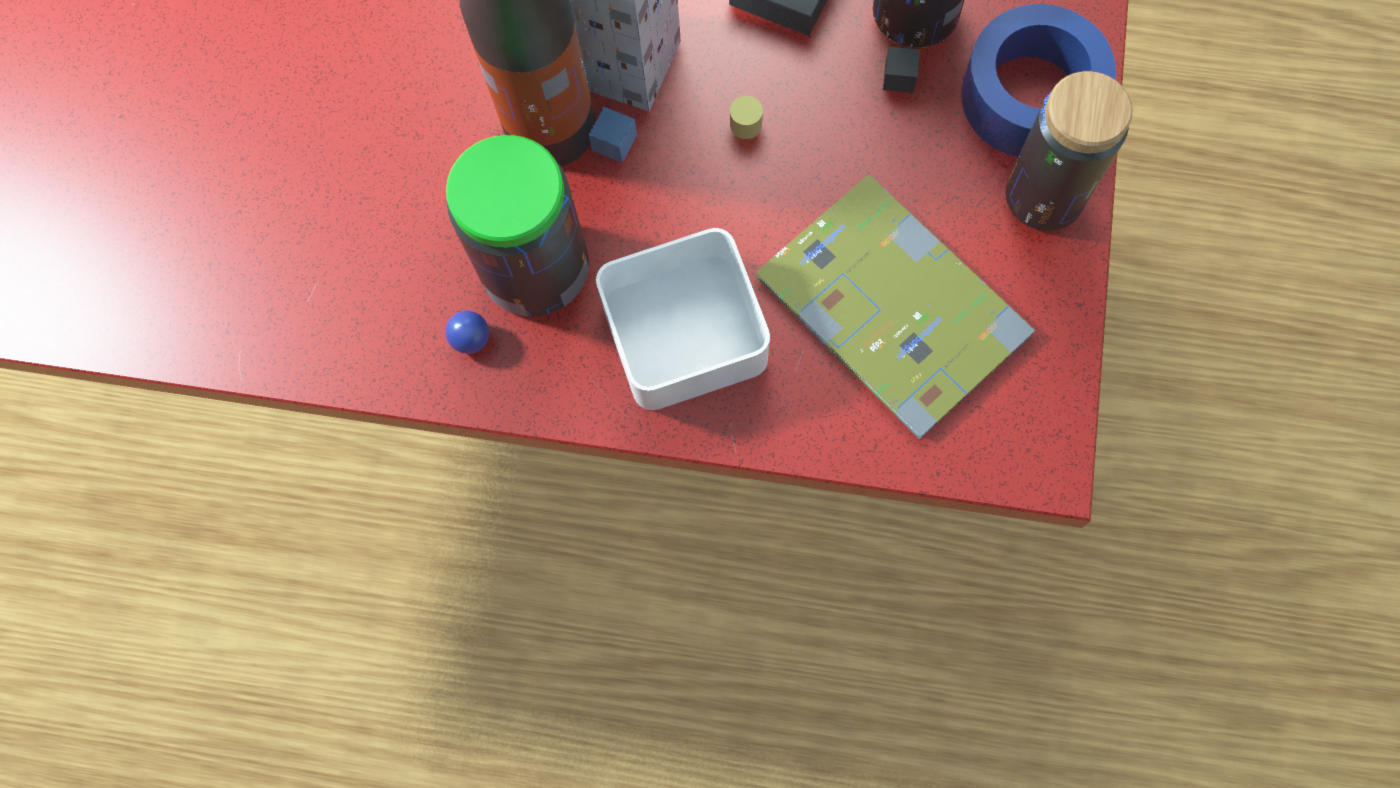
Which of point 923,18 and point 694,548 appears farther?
point 694,548

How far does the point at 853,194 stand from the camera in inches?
41.03

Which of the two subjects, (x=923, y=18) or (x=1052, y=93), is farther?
(x=923, y=18)

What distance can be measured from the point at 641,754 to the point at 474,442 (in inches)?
18.93

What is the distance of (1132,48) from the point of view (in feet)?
6.37

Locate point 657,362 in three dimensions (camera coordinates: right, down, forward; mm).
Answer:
(-33, -25, 1012)

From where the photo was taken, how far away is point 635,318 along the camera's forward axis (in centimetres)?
102.3

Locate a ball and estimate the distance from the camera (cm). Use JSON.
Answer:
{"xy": [467, 332], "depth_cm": 99.2}

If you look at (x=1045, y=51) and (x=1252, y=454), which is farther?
(x=1252, y=454)

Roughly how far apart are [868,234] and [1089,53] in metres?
0.23

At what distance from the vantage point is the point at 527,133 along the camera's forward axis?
101.2cm

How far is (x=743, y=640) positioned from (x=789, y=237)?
31.48 inches

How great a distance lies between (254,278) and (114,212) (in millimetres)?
137

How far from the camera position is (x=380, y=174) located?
1070 mm

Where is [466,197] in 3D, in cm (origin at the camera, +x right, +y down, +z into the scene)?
(-16.3, -13.7, 89.8)

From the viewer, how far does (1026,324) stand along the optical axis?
1.01m

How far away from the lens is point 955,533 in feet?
5.70

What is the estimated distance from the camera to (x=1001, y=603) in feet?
5.60
